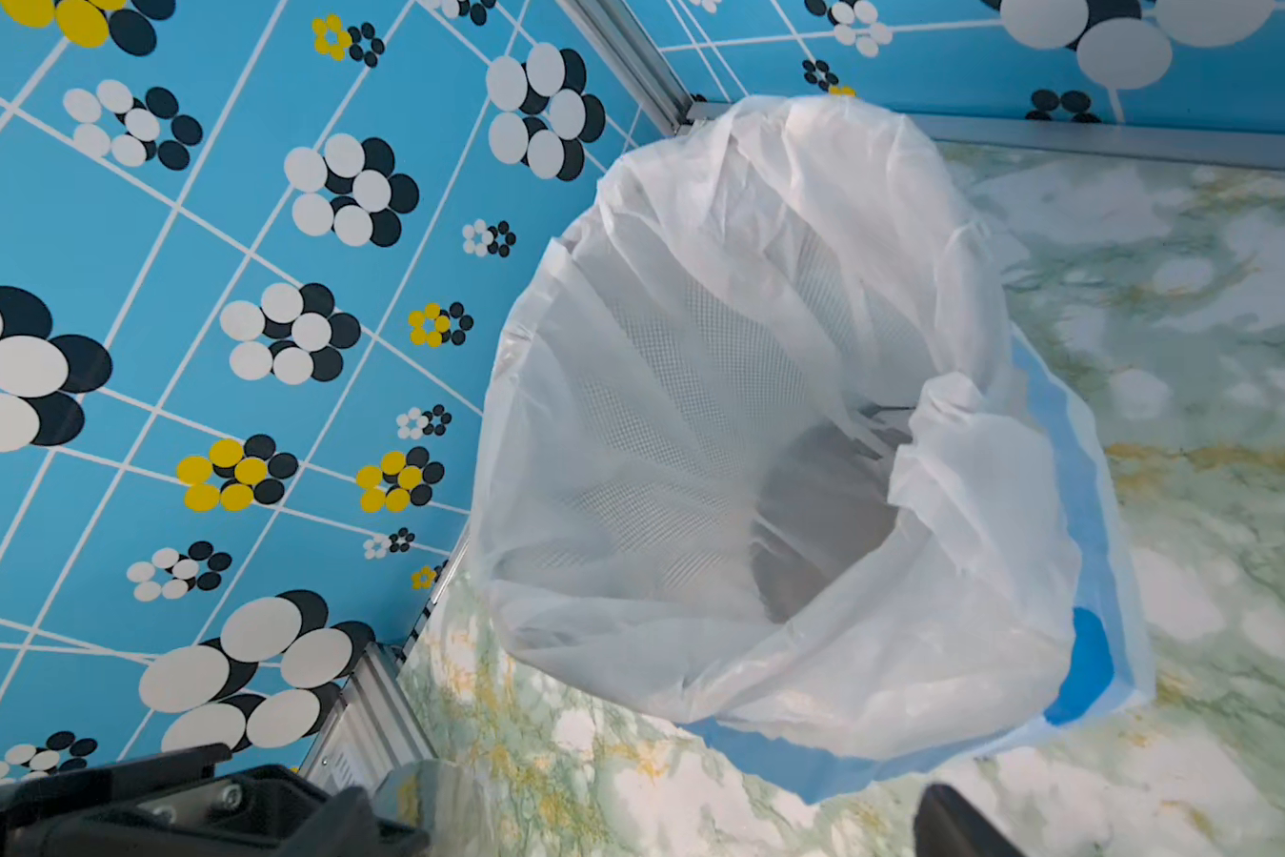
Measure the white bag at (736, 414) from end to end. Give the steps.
Physical span ≈ 25.5 cm
Endpoints: (662, 142), (828, 753)
Span in pixels = √((828 - 662)² + (753 - 142)²) = 633 px
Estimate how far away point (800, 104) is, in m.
0.25
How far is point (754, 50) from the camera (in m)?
0.60
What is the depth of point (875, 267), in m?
0.30
